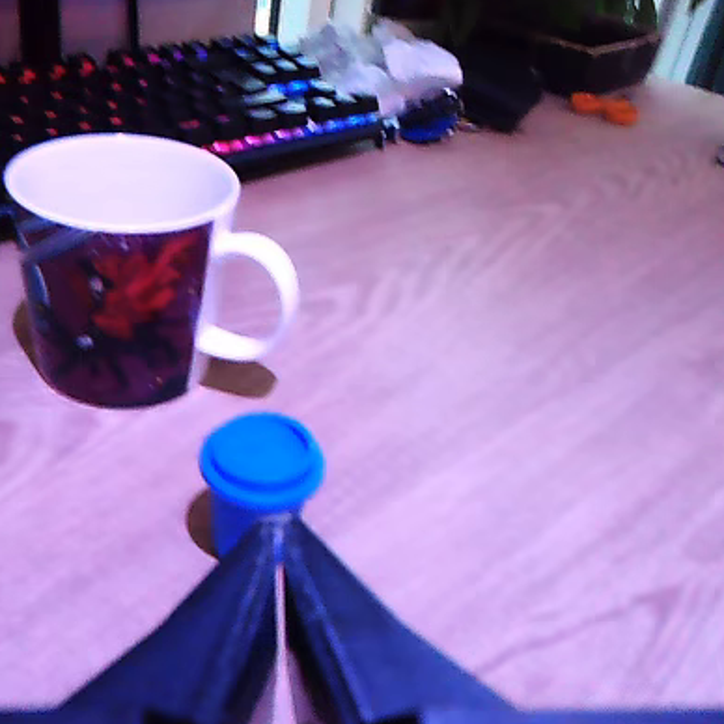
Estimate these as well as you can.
Starting a slow upward pan at the bottom of the picture, which would a viewer see before the other: the cup or the capsule at (264, 467)?
A: the cup
B: the capsule
Answer: B
Pushing the cup from its right side in the image, would it travel toward the edge or the middle of the photo?
A: the middle
B: the edge
Answer: B
If you stuck a marker halfway between the capsule at (264, 467) and the cup, which side of the marker would the cup be on, left or right?
A: left
B: right
Answer: A
Reading the photo as a north-up map, which of the cup or the capsule at (264, 467) would you reach first when walking in from its northern edge?
A: the capsule
B: the cup
Answer: B
